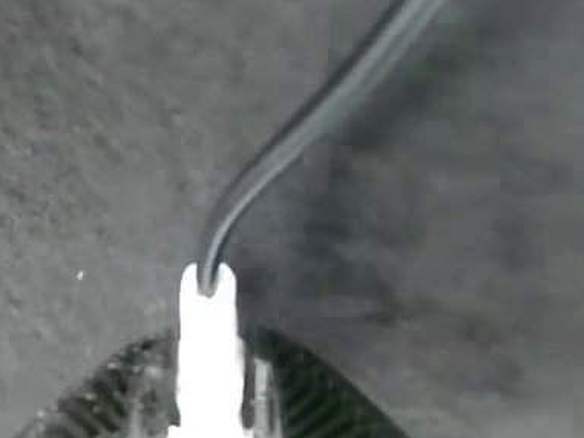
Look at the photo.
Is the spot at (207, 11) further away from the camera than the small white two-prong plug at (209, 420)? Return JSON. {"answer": false}
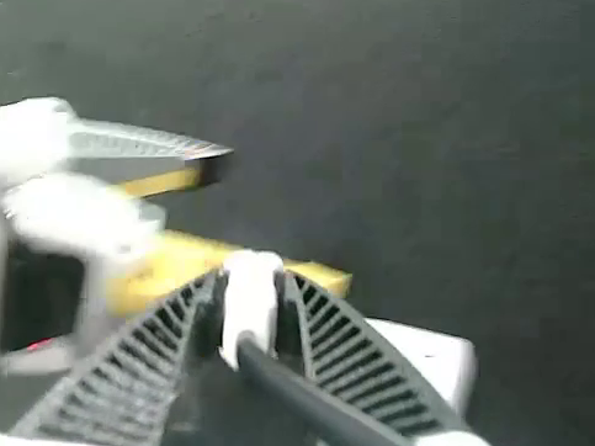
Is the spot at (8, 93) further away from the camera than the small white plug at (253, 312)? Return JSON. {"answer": true}
